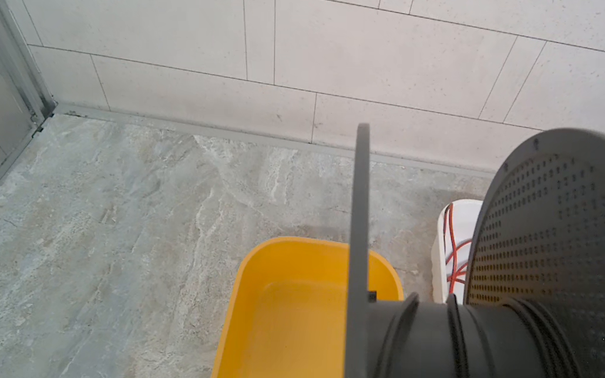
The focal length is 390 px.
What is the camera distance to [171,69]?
22.37 inches

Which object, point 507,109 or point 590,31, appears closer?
point 590,31

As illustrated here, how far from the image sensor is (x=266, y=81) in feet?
1.83

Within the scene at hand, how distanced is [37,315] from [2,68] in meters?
0.33

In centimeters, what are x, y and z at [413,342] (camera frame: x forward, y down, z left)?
(11.2, 4.3, -3.3)

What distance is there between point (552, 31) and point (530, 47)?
0.092 feet

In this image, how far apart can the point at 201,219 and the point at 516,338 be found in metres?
0.43

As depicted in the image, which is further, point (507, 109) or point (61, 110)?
point (61, 110)

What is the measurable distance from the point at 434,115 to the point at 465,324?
0.48 m

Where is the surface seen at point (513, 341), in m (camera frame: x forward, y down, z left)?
(0.109, 0.043, -0.063)

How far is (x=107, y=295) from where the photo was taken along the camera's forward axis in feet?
1.43

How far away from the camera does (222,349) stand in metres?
0.34

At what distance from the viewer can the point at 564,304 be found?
0.335ft

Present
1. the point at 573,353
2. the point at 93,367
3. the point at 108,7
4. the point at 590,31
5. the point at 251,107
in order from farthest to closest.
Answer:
the point at 251,107
the point at 108,7
the point at 590,31
the point at 93,367
the point at 573,353

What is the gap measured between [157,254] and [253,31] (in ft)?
0.91

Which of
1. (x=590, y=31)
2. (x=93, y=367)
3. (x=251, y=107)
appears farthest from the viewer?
(x=251, y=107)

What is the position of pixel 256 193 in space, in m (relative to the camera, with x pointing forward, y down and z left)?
(0.527, 0.008, 0.058)

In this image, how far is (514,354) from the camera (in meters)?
0.11

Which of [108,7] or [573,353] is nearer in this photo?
[573,353]

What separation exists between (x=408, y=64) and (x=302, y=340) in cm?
34.4

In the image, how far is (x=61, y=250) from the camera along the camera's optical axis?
1.523 ft

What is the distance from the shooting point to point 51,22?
54.4 cm

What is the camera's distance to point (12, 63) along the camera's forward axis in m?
0.56
